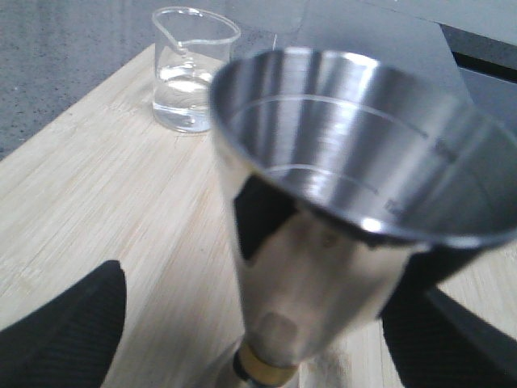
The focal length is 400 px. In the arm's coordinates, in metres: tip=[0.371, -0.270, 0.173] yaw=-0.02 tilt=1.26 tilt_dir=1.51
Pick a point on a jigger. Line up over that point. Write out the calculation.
Jigger: pixel (358, 170)
Going straight down, the gripper lands at: (257, 291)
Offset right in the picture ≈ 0.011 m
Offset up in the picture ≈ -0.008 m, after correcting for the viewing angle (in raw pixels, the point is above the landing spot)
Picture right, in the arm's axes = (cos(yaw), sin(yaw)) = (cos(-0.02), sin(-0.02)) = (1.000, -0.020)
Picture up, in the arm's axes = (-sin(yaw), cos(yaw)) = (0.020, 1.000)
Move = offset right * picture right + offset up * picture up = 0.011 * (1.000, -0.020) + (-0.008) * (0.020, 1.000) = (0.011, -0.008) m
Target = tip + move = (0.371, -0.270) + (0.011, -0.008) = (0.382, -0.278) m
Length of the move = sqrt(0.011^2 + (-0.008)^2) = 0.014 m
Lined up before moving (within 0.02 m)? 0.014 < 0.02, so yes
